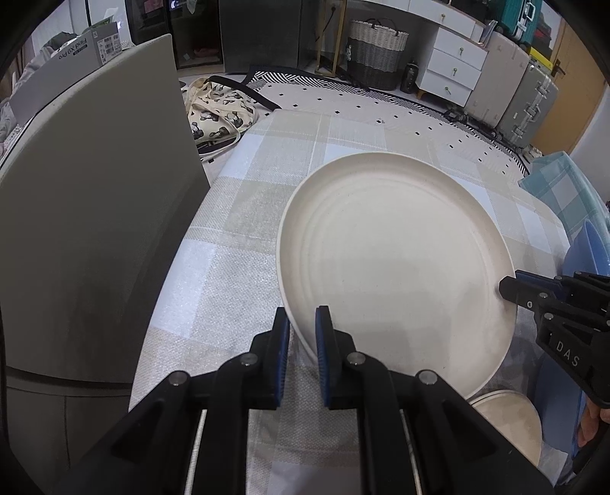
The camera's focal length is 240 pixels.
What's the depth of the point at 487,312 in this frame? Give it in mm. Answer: 132 millimeters
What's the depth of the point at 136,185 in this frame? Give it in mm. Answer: 235 millimeters
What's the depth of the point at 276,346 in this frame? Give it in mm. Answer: 82 millimeters
